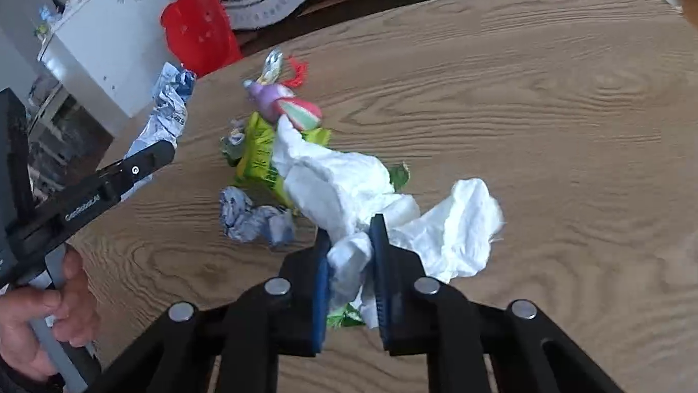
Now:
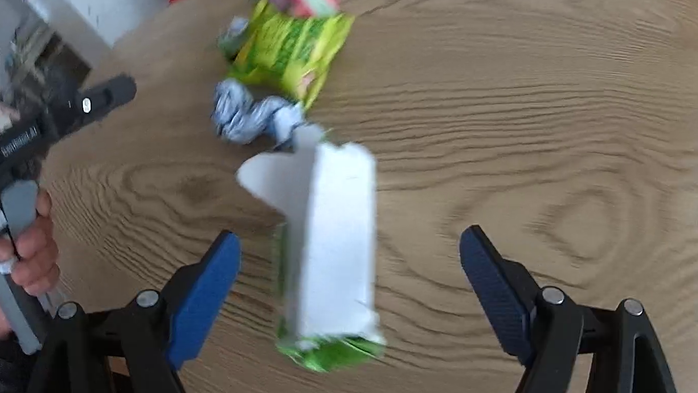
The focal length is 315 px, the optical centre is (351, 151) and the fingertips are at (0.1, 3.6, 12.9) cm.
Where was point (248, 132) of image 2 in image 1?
[248, 234]
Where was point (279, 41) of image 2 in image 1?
[269, 156]
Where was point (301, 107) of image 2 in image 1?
[289, 213]
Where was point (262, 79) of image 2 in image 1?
[258, 187]
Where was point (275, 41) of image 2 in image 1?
[266, 156]
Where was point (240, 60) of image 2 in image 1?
[240, 169]
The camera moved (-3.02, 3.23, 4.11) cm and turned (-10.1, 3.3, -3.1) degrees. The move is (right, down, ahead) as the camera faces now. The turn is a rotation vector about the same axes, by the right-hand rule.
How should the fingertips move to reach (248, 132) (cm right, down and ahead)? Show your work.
Match in image 1: (248, 234)
Lens distortion: too large to triangulate
Estimated depth ≈ 21.0 cm
Right of the camera ≈ -7.2 cm
Down from the camera ≈ -1.3 cm
From the fingertips = (right, down, depth) - fingertips = (-7.2, -1.3, 21.0) - (0.1, 3.6, 12.9) = (-7.3, -4.9, 8.1) cm
Between the fingers? no
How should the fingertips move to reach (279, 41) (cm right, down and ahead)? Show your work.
Match in image 1: (269, 156)
Lens distortion: too large to triangulate
Estimated depth ≈ 20.7 cm
Right of the camera ≈ -5.0 cm
Down from the camera ≈ -7.7 cm
From the fingertips = (right, down, depth) - fingertips = (-5.0, -7.7, 20.7) - (0.1, 3.6, 12.9) = (-5.1, -11.3, 7.8) cm
Between the fingers? no
